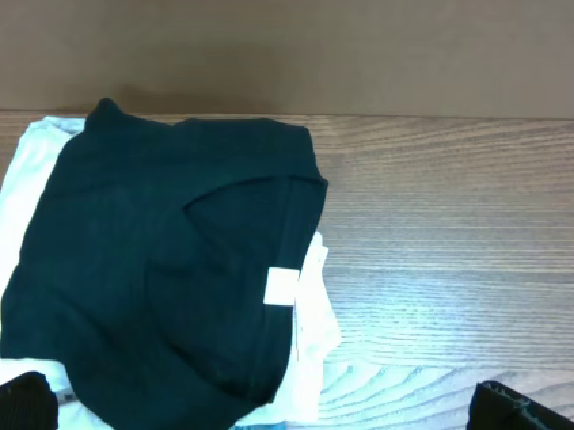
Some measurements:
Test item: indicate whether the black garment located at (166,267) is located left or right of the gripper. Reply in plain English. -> Aligning the TCP with the black garment located at (166,267) requires a shift to the left.
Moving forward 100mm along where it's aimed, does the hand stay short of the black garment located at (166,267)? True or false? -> true
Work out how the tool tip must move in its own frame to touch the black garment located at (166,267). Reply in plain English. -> Measured from the fingertips in gripper coordinates, the black garment located at (166,267) lies 67mm left, 81mm down and 199mm forward.
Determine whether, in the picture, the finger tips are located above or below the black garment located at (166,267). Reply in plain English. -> The finger tips appear below the black garment located at (166,267) in the picture.
